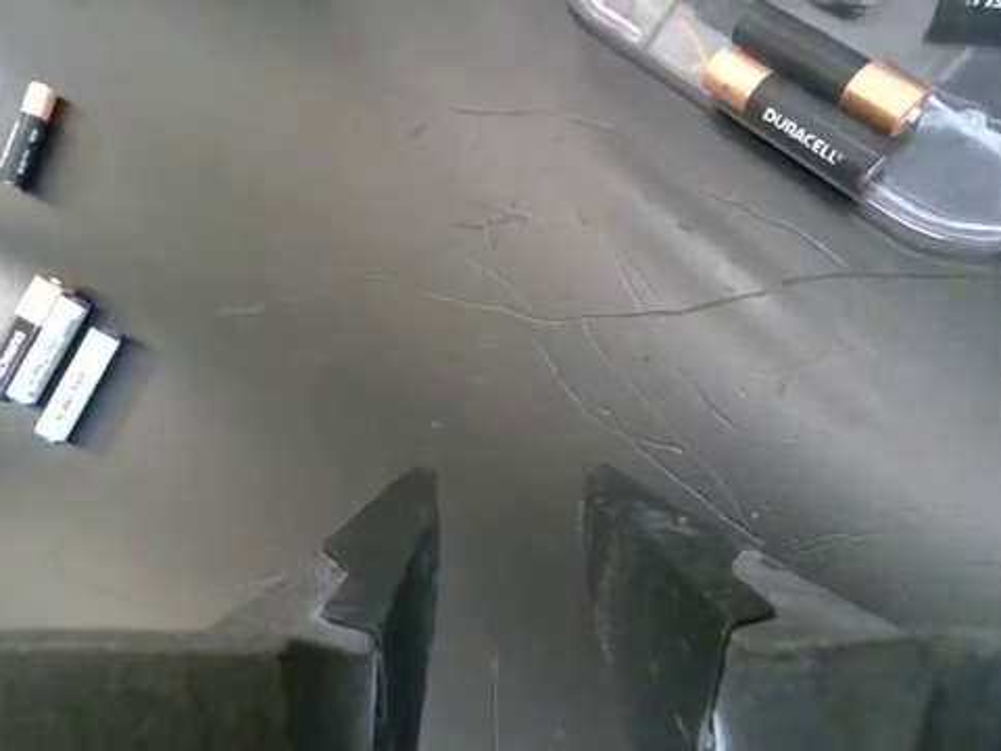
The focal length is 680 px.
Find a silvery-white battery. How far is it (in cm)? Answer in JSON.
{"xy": [101, 345], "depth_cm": 23.1}
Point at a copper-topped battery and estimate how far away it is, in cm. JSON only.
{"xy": [851, 80], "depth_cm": 14.8}
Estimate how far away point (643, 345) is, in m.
0.161
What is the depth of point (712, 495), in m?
0.148
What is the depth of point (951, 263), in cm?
13.7
